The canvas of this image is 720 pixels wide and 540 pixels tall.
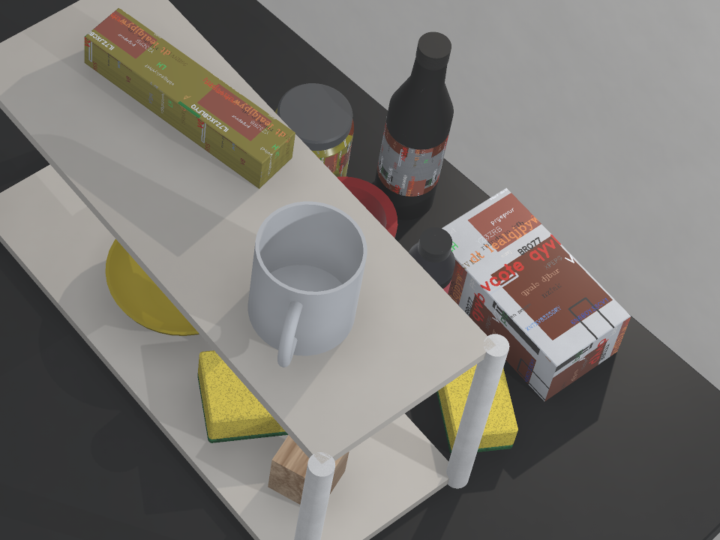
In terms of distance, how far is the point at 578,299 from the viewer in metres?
2.039

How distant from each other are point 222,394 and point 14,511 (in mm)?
207

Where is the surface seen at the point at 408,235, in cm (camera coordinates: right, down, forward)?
(4.6, -3.3, 213.6)

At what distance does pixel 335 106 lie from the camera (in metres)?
2.091

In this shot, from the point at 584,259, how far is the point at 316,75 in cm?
50.2

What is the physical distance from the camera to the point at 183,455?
1.980 metres

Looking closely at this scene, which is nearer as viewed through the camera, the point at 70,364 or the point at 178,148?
the point at 178,148

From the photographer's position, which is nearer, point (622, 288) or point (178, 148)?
point (178, 148)

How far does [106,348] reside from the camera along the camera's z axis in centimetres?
202.1

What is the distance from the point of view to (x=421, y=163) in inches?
81.45

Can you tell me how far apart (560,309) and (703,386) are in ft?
0.535

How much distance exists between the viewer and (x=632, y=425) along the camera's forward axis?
204.7 centimetres

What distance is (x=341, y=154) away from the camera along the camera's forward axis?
6.878 feet

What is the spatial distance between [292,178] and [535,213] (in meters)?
0.773

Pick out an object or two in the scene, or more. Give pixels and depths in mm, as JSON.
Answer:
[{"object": "bottle", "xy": [417, 131], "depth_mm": 2029}, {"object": "mug", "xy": [308, 264], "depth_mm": 1823}]

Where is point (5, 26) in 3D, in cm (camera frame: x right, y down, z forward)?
(-35.4, -24.3, 222.4)

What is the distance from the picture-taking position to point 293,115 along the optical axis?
2.080 meters
